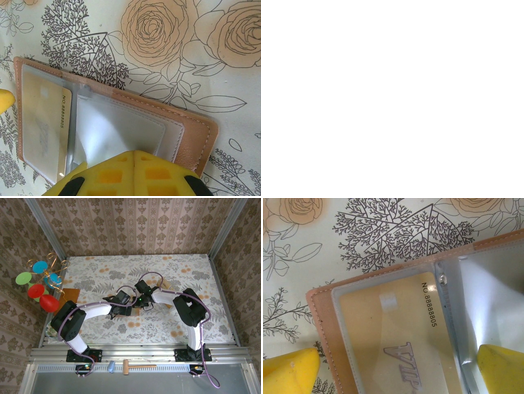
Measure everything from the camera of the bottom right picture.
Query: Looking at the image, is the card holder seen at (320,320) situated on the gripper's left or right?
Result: left
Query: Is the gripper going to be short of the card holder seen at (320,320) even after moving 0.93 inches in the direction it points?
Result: no
